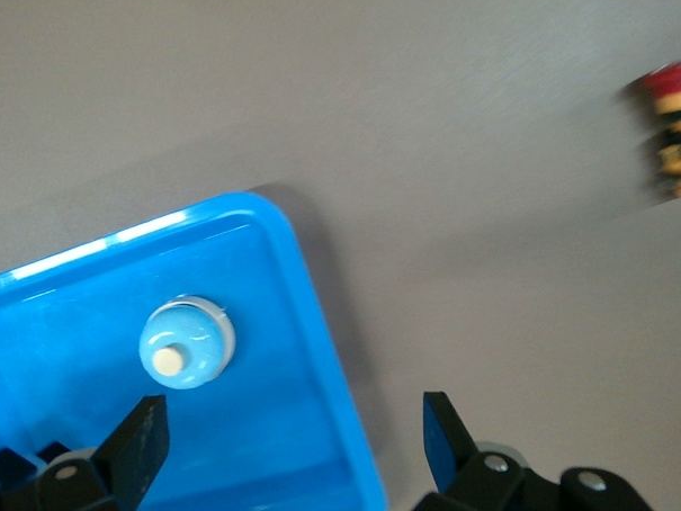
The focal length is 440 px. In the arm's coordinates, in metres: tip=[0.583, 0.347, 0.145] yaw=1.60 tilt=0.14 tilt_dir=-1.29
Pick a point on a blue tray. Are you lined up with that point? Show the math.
Blue tray: at (267, 437)
Spot straight below the gripper: (334, 295)
Gap right in the picture ≈ -0.053 m
Gap up in the picture ≈ -0.112 m
Picture right, in the arm's axes = (cos(yaw), sin(yaw)) = (cos(1.60), sin(1.60)) = (-0.029, 1.000)
Picture up, in the arm's axes = (-sin(yaw), cos(yaw)) = (-1.000, -0.029)
Move = gap right · picture right + gap up · picture up = -0.053 · (-0.029, 1.000) + (-0.112) · (-1.000, -0.029) = (0.114, -0.050) m
Goal = tip + move = (0.583, 0.347) + (0.114, -0.050) = (0.697, 0.297) m
Distance to move = √(0.114² + (-0.050)²) = 0.124 m
Lined up (within 0.02 m)? 0.124 ≥ 0.02, so no
